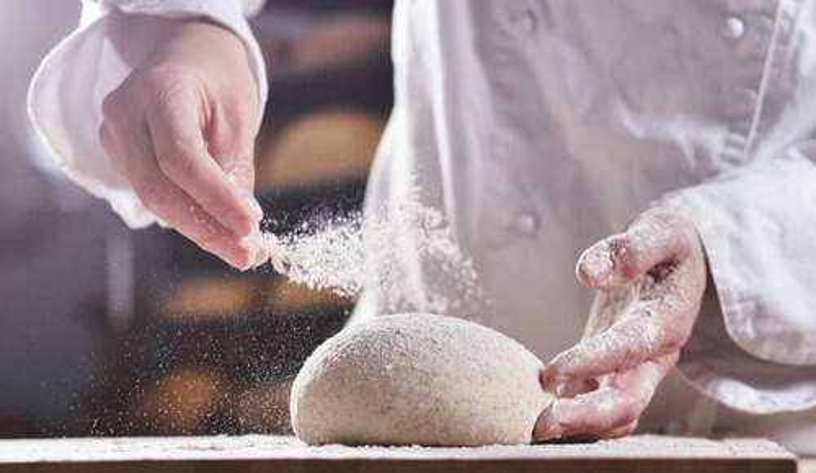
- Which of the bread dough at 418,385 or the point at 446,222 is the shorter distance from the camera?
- Should be the bread dough at 418,385.
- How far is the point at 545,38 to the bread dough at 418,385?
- They're about 0.41 metres apart.
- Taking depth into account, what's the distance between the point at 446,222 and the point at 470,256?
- Roughly 0.04 metres in a straight line.
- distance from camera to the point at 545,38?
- Depth: 1.21 metres.
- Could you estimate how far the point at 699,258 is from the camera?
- It's roughly 1.09 metres from the lens.
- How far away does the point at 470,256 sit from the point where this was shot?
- I'd say 1.21 metres.
